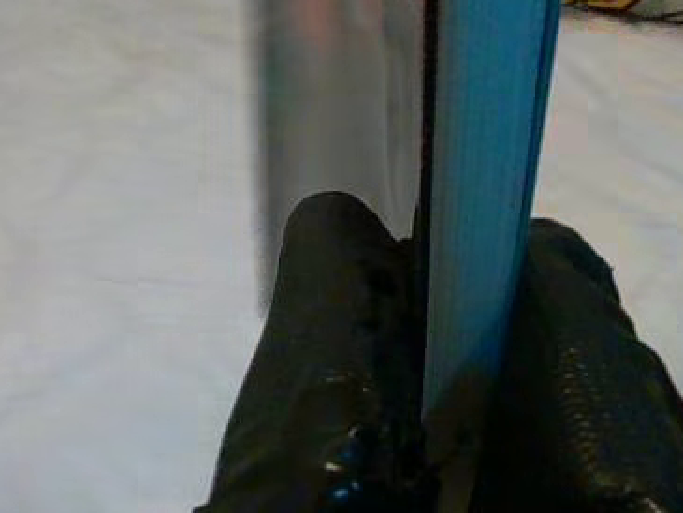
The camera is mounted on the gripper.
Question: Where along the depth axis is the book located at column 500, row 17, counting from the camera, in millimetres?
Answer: 56

